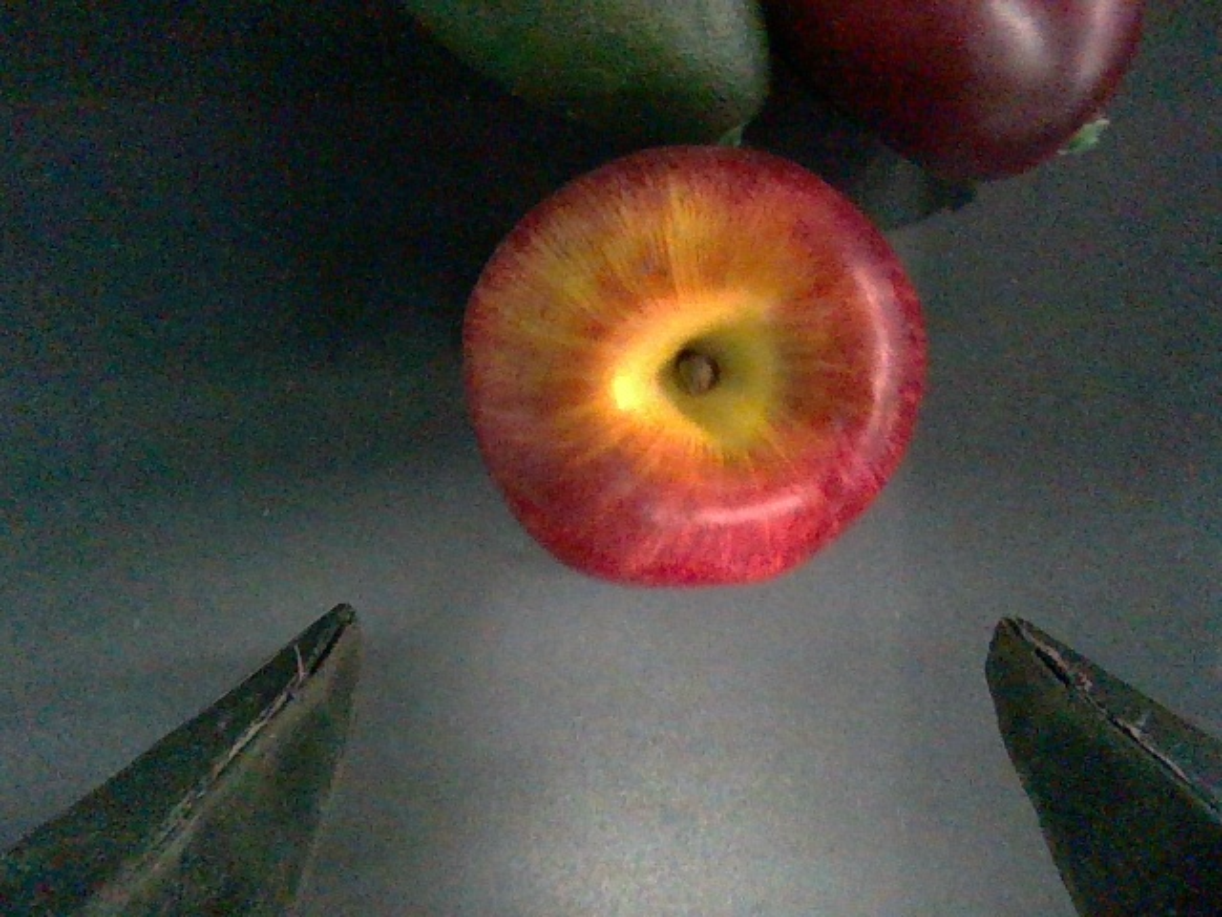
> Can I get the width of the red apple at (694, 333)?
Approx. 70 mm
